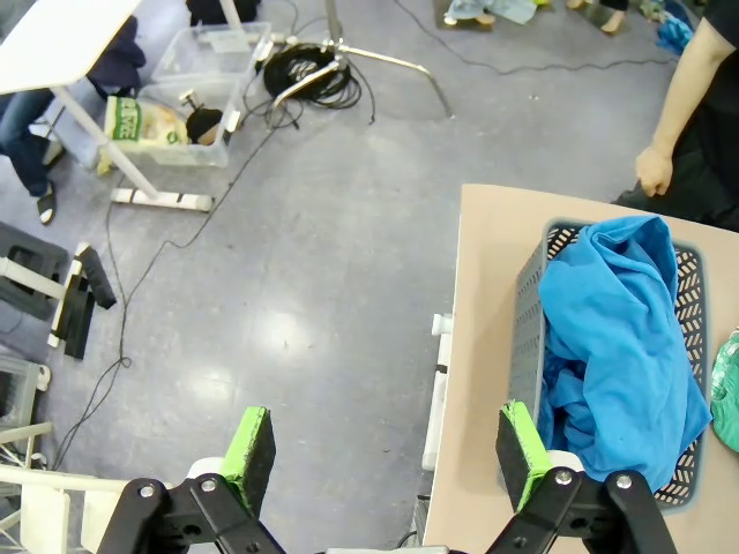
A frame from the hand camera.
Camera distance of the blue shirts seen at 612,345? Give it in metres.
about 0.3 m
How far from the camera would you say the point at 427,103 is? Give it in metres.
about 1.6 m
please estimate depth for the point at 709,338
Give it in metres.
about 0.4 m
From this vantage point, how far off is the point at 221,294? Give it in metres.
about 1.4 m
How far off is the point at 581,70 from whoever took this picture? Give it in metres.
about 1.7 m
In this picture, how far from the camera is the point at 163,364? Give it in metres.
about 1.4 m
